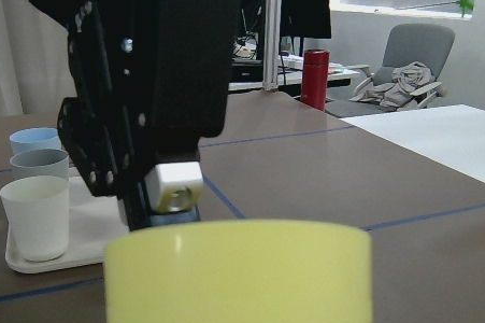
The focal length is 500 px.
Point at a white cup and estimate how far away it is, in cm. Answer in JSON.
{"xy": [34, 200], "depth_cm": 54.2}
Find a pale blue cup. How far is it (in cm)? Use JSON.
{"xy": [34, 138], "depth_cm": 76.7}
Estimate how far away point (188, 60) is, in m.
0.166
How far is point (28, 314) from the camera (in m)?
0.495
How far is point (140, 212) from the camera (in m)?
0.187
